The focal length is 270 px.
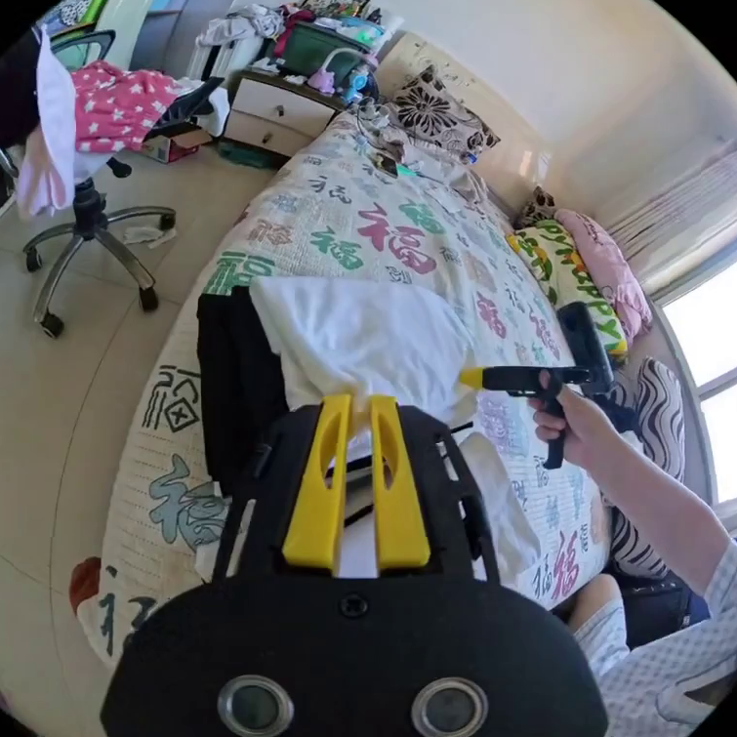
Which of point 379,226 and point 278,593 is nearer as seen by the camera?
point 278,593

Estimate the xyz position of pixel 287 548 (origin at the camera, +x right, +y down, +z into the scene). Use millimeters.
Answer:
(-20, 45, 58)

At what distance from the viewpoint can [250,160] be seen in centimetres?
111.9

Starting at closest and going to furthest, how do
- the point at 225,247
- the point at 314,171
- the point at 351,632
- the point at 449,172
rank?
the point at 351,632 < the point at 225,247 < the point at 314,171 < the point at 449,172

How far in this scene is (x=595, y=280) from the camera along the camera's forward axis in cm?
115.1

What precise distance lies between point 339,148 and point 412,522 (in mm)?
989

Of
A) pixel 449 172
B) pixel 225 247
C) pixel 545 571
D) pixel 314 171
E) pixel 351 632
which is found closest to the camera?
pixel 351 632

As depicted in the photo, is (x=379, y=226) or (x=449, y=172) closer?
(x=379, y=226)

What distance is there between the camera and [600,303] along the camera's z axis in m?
1.113

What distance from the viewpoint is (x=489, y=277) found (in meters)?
0.818

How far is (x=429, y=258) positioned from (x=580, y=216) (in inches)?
61.08

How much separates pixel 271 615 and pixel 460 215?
1249 millimetres

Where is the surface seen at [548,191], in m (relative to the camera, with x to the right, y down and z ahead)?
(1.358, -1.363, 1.573)

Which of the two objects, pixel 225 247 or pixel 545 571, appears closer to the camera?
pixel 225 247

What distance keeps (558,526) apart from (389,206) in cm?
92.4

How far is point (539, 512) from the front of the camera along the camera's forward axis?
46.9cm

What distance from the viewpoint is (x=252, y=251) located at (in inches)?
14.11

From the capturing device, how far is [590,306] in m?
1.122

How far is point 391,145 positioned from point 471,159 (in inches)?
25.70

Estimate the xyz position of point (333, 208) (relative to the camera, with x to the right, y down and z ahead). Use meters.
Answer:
(-0.073, -0.345, 0.533)

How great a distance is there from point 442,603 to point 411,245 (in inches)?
27.05

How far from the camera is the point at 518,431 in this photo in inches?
21.03

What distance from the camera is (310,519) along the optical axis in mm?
66
